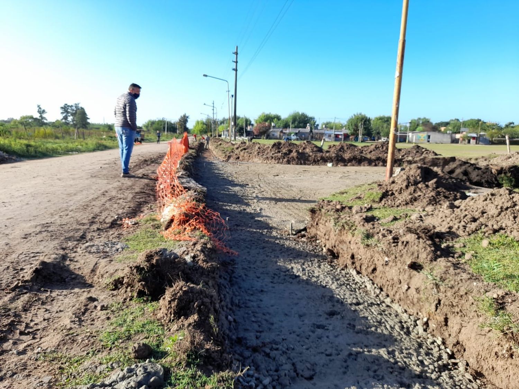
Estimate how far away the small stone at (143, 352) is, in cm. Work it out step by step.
Endpoints: (131, 350), (152, 350)
True size ≈ 13.3 cm
Apparent size = 152 - 131 = 21 px
Focal length ≈ 330 px
Distance from the camera = focal length * true size / apparent size = 330 * 13.3 / 21 = 209.0 cm
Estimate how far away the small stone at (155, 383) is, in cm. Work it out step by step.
Endpoints: (148, 382), (163, 382)
True size ≈ 8.5 cm
Apparent size = 163 - 148 = 15 px
Distance from the camera = focal length * true size / apparent size = 330 * 8.5 / 15 = 187.0 cm
